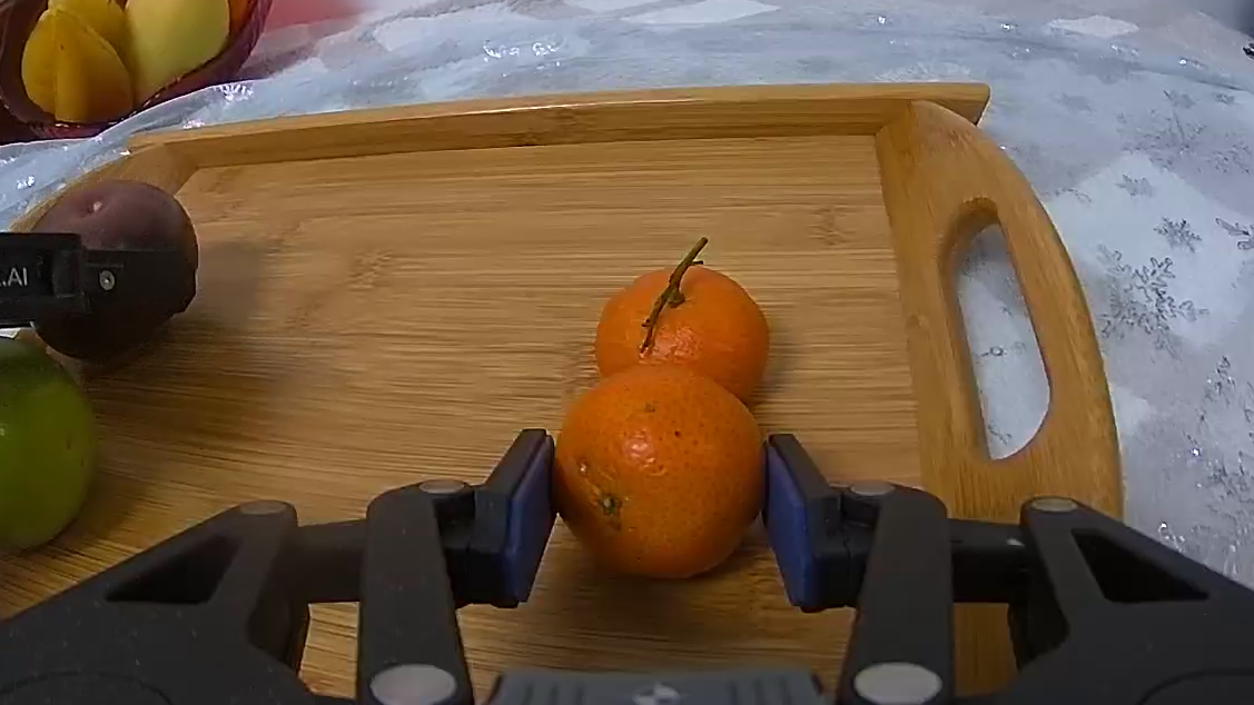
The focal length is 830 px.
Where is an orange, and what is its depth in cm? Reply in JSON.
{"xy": [659, 465], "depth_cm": 12.3}
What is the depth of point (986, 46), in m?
0.389
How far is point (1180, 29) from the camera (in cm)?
42.8
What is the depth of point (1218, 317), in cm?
20.9
